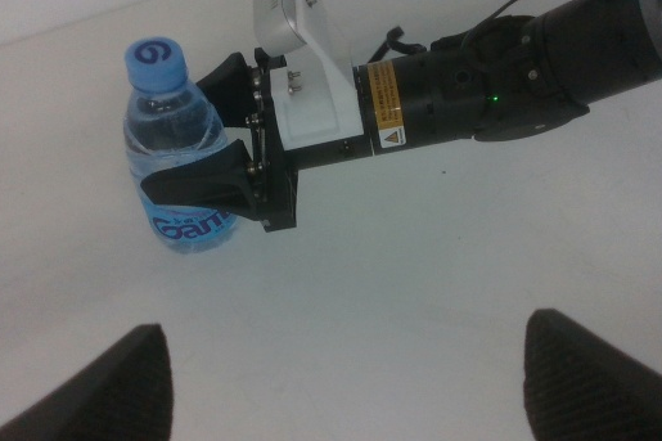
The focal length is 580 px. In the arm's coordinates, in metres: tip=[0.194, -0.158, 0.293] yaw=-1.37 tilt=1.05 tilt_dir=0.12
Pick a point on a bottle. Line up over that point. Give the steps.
Bottle: pixel (178, 157)
Going straight down, the gripper lands: below the image
Error right in the image ≈ -0.077 m
Error up in the image ≈ 0.187 m
Image right, in the arm's axes = (cos(yaw), sin(yaw)) = (cos(-1.37), sin(-1.37)) = (0.199, -0.980)
Image up, in the arm's axes = (-sin(yaw), cos(yaw)) = (0.980, 0.199)
Move = error right × image right + error up × image up = -0.077 × (0.199, -0.980) + 0.187 × (0.980, 0.199) = (0.168, 0.113) m
Goal = tip + move = (0.194, -0.158) + (0.168, 0.113) = (0.362, -0.045) m
Length of the move = √(0.168² + 0.113²) = 0.202 m
Lined up to begin with (within 0.02 m)? 0.202 ≥ 0.02, so no
